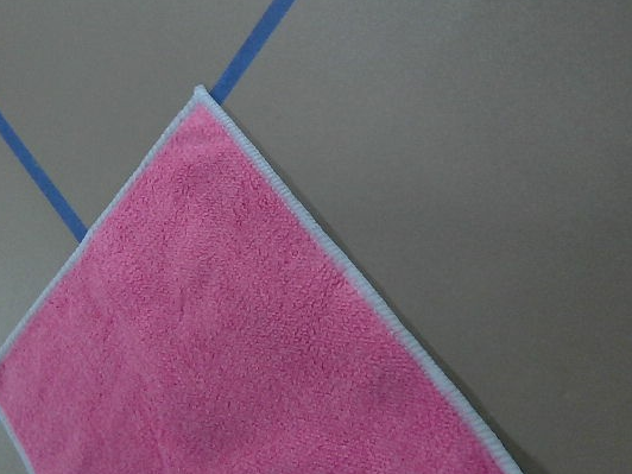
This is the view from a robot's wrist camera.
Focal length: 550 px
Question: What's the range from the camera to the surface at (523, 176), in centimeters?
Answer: Estimated at 20.9 centimeters.

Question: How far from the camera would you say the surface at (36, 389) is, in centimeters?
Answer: Around 33.2 centimeters.

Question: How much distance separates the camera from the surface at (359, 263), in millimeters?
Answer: Roughly 239 millimeters.

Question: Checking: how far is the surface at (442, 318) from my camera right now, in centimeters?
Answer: About 22.1 centimeters.

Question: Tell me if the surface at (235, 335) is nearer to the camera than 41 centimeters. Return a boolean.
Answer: true

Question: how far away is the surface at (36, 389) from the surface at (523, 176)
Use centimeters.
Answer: Just about 30.2 centimeters.

